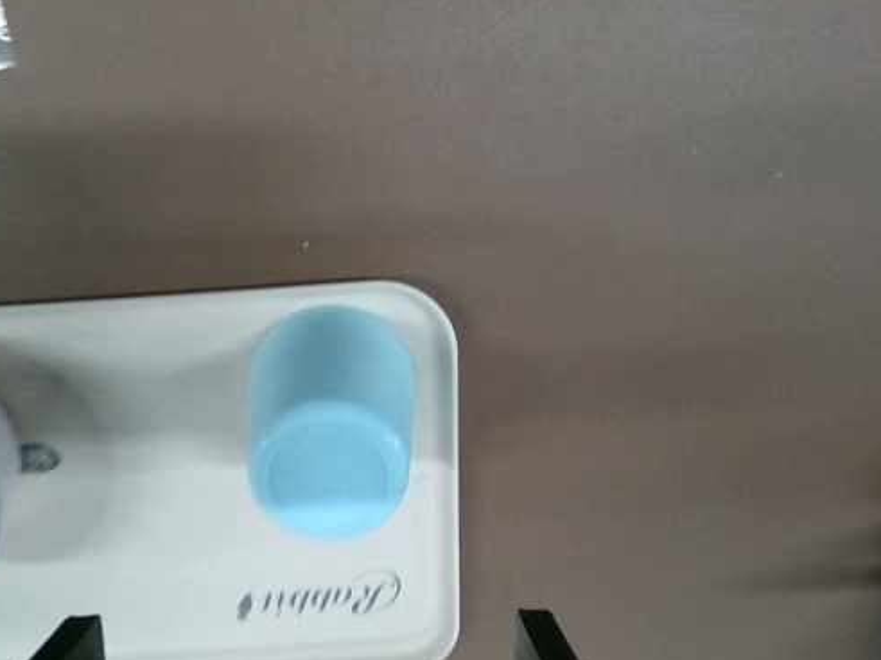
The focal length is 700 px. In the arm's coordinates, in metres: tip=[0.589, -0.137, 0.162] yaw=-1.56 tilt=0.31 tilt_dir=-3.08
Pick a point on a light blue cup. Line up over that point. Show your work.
Light blue cup: pixel (334, 372)
Where the gripper would land: (321, 473)
Error right in the picture ≈ 0.004 m
Error up in the picture ≈ 0.025 m
Picture right, in the arm's axes = (cos(yaw), sin(yaw)) = (cos(-1.56), sin(-1.56)) = (0.011, -1.000)
Picture up, in the arm's axes = (-sin(yaw), cos(yaw)) = (1.000, 0.011)
Move = error right × picture right + error up × picture up = 0.004 × (0.011, -1.000) + 0.025 × (1.000, 0.011) = (0.025, -0.004) m
Target = tip + move = (0.589, -0.137) + (0.025, -0.004) = (0.614, -0.141) m
Length of the move = √(0.025² + (-0.004)²) = 0.025 m
Lined up before moving (within 0.02 m)? 0.025 ≥ 0.02, so no
